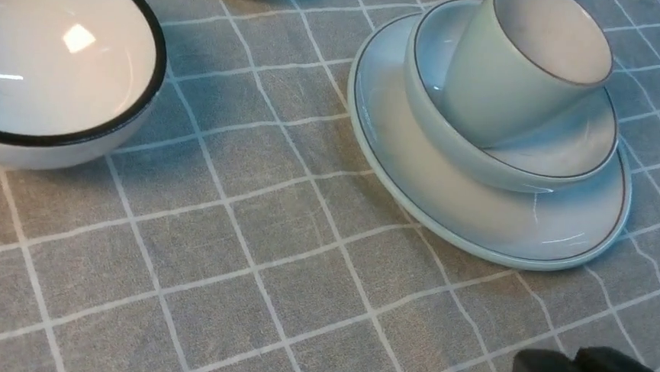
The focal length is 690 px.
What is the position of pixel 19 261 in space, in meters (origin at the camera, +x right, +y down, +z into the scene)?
(-0.132, 0.032, 0.288)

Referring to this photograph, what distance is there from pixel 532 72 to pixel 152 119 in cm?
18.9

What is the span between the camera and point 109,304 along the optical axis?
292 mm

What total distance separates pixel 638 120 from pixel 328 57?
0.232m

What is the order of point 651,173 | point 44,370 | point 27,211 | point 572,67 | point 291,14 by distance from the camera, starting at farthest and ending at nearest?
point 651,173 > point 291,14 > point 572,67 > point 27,211 > point 44,370

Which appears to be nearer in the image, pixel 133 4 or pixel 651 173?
pixel 133 4

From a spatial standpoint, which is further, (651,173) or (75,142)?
(651,173)

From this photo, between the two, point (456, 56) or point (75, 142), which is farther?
point (456, 56)

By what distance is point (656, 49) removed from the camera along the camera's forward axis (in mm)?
560

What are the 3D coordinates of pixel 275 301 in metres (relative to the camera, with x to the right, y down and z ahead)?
(-0.026, 0.054, 0.321)

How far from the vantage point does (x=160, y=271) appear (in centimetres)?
30.8

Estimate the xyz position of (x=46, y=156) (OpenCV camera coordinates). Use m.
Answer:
(-0.113, -0.012, 0.271)

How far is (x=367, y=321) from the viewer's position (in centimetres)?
33.4

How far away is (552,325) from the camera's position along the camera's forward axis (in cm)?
37.0

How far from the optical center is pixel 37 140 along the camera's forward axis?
0.869ft

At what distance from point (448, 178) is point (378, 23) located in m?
0.130

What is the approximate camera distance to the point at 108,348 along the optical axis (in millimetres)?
282

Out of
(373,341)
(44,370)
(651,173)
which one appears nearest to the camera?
(44,370)

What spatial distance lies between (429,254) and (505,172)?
57mm

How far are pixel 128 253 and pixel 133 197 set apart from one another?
0.030 metres

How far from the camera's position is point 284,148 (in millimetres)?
369

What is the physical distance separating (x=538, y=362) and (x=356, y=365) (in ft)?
0.715

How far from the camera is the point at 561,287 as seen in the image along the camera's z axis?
388 mm
